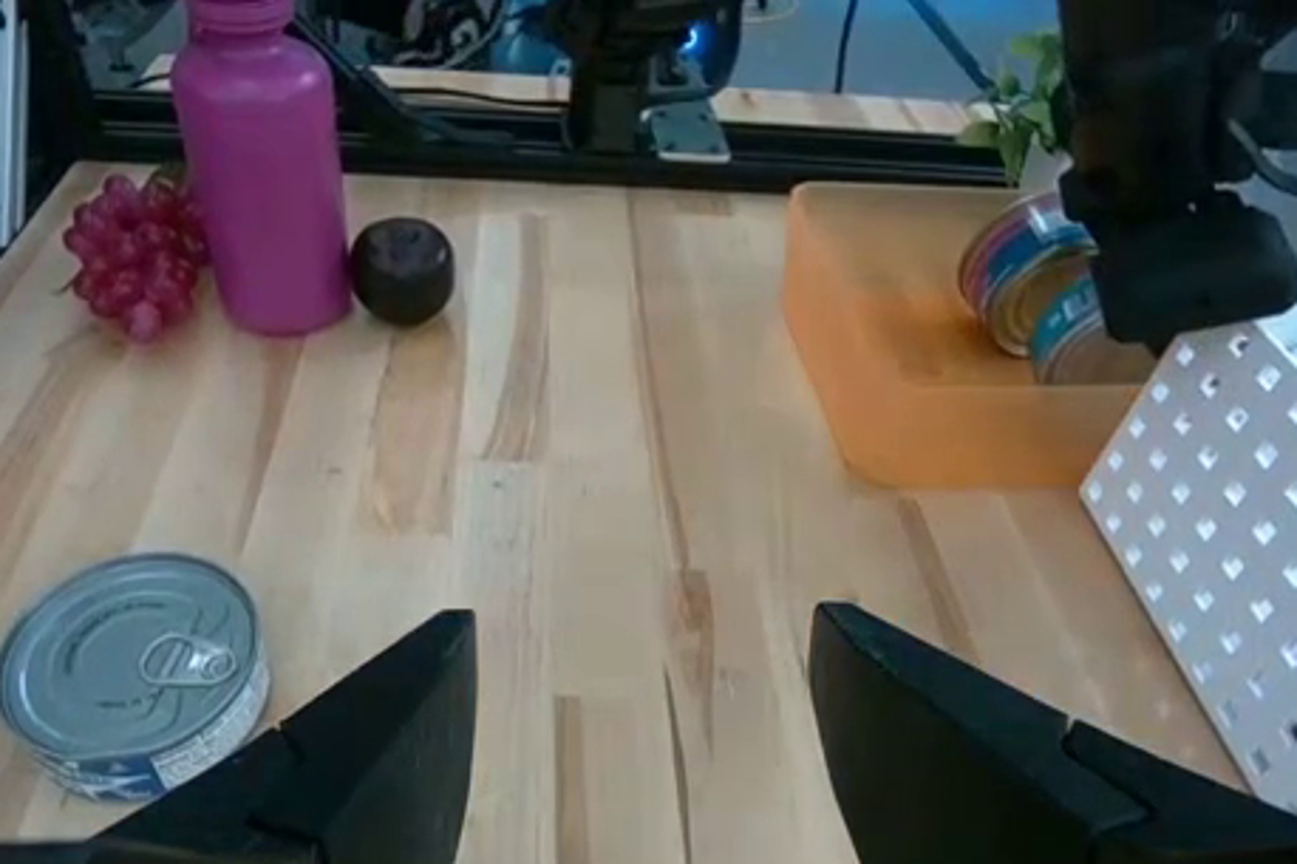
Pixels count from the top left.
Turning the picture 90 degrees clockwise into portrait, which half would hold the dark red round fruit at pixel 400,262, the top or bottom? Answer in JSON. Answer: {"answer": "top"}
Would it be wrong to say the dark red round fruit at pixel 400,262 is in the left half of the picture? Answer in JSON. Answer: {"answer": "no"}
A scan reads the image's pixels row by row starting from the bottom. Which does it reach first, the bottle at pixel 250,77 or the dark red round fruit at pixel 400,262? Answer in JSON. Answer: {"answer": "the dark red round fruit"}
